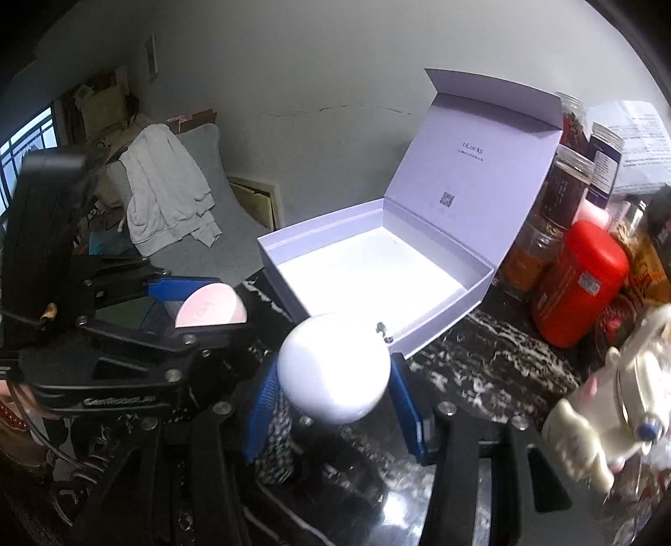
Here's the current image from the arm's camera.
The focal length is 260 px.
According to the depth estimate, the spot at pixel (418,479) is 0.17 m from the camera.
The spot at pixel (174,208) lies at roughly 0.72 m from the camera.
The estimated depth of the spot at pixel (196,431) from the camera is 0.06 m.
